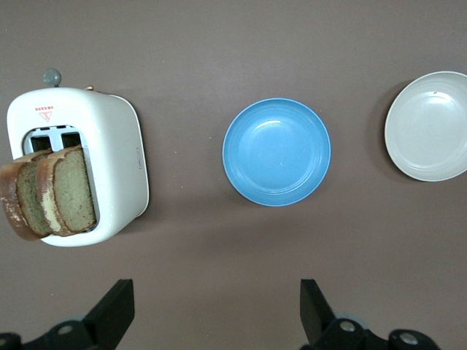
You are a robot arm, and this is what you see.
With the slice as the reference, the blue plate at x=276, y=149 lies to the right in the picture.
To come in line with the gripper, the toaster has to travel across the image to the right.
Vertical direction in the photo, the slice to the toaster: up.
